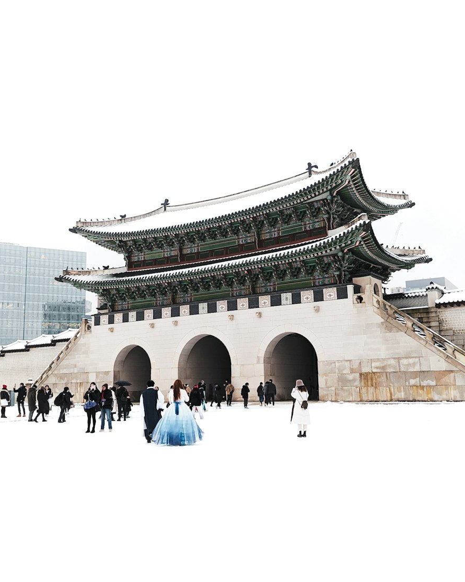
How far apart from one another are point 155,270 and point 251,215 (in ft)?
26.5

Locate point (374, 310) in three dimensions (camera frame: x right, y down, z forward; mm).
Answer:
(6998, 972, 24530)

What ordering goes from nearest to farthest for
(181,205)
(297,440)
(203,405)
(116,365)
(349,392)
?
1. (297,440)
2. (203,405)
3. (349,392)
4. (116,365)
5. (181,205)

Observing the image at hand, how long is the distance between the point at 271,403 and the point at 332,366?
4041mm

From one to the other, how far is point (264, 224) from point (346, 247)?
6.52 meters

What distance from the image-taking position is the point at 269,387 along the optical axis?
25.6 metres

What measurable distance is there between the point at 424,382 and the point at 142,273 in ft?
63.6

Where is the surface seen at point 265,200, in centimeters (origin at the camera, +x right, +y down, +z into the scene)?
(205, -559, 3105)

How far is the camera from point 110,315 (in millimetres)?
33809

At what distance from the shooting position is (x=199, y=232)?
32.0 metres

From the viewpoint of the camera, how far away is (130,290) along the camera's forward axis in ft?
109

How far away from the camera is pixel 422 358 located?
22.7 meters

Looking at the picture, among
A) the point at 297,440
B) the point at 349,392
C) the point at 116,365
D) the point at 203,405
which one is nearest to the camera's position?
the point at 297,440

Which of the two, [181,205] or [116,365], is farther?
[181,205]

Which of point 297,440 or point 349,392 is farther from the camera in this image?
point 349,392

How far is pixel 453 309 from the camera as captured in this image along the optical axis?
2544 centimetres

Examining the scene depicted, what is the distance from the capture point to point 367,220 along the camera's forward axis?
24104mm

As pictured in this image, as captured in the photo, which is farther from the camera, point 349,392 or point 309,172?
point 309,172

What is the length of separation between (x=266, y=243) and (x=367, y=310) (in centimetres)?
799

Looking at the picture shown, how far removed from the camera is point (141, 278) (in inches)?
1249

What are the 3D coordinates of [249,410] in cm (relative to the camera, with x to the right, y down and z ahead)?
(77, 544, 2266)

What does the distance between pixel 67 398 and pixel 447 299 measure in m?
19.1

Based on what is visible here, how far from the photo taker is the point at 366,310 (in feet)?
81.4
